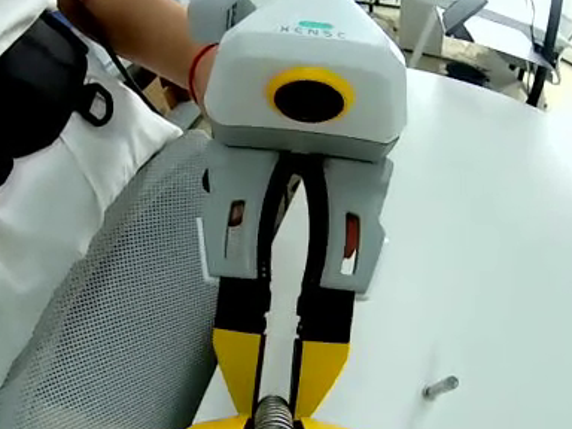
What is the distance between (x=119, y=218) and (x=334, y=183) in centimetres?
20.0

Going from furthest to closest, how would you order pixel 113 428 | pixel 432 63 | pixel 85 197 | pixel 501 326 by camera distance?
pixel 432 63 → pixel 501 326 → pixel 113 428 → pixel 85 197

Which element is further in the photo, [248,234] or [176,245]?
[176,245]

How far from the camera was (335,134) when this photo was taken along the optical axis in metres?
0.109

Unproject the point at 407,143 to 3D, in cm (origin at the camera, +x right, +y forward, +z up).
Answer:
(18.4, 45.1, 11.3)

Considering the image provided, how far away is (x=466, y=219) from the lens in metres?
0.355

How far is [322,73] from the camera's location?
84mm

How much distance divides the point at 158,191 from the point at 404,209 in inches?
11.03

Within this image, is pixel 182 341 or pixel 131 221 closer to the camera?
pixel 131 221

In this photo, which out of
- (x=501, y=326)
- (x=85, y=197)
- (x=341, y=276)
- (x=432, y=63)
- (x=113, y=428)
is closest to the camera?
(x=341, y=276)

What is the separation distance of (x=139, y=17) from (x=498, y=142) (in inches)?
21.19

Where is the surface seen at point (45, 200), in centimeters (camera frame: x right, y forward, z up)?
(-14.3, 15.1, 1.5)

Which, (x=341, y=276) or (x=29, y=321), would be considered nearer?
(x=341, y=276)

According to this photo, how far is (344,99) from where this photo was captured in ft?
0.302

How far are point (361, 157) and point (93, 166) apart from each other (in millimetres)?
172

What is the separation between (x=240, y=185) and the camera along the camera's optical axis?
0.131 metres

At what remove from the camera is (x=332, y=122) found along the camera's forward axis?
10.3cm

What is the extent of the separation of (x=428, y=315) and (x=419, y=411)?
9.8 cm

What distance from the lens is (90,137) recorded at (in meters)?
0.184

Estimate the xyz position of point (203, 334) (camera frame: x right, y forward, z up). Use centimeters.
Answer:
(-8.7, 30.6, -12.5)

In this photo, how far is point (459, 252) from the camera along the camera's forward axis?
327 mm

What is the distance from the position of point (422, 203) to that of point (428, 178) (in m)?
0.050

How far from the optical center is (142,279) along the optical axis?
0.259 metres
